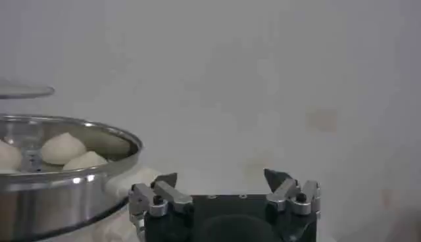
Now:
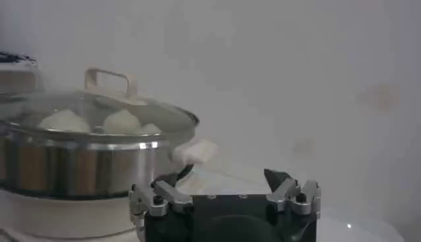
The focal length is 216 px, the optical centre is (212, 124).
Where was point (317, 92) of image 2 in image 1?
[268, 114]
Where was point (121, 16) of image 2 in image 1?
[76, 32]
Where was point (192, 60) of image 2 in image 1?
[149, 80]
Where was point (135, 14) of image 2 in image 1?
[91, 31]
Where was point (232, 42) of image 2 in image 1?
[189, 64]
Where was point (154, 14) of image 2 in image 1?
[111, 32]
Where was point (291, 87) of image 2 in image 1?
[245, 109]
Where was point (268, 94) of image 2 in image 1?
[223, 115]
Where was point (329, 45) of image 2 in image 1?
[277, 72]
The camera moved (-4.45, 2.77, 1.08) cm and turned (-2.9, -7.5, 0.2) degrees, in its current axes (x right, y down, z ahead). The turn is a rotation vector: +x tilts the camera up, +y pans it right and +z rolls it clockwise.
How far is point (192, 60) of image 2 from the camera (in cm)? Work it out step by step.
Same point in image 1: (149, 80)
Lens distortion: small
With the camera's turn undone = (149, 80) rotated by (2.9, 7.5, -0.2) degrees = (178, 70)
Shift in x = 178 - 192 = -14 px
Pixels from centre = 178 - 212 = -34 px
Depth = (focal length × move right - pixels from centre × move ahead) / shift = (216 × (-4.45) - (-34) × 1.08) / (-14) = (-961.2 - (-36.72)) / (-14) = -924.48 / (-14) = 66.0 cm
